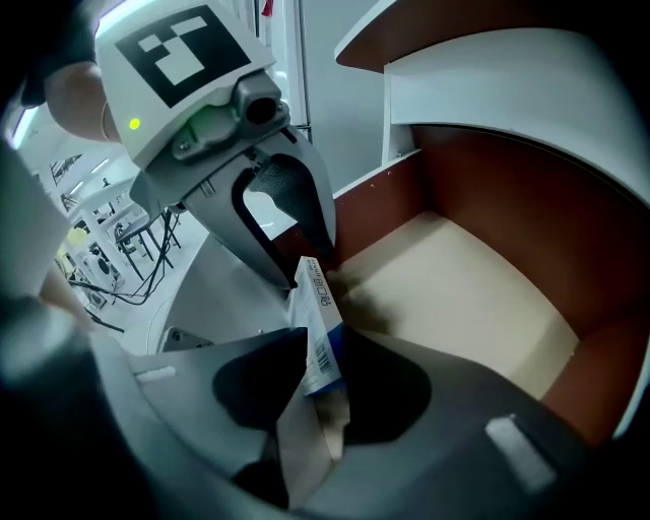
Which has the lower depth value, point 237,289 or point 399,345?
It looks like point 399,345 is nearer.
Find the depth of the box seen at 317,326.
That's 12.7 centimetres.
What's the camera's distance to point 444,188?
I'd estimate 16.9 centimetres.
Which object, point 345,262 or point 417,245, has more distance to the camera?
The more distant is point 345,262.
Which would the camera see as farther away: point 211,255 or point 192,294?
Point 211,255 is more distant.
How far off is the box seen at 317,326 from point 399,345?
Somewhere around 8.0 centimetres.
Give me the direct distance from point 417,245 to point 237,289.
Straight line: 23.7 centimetres.
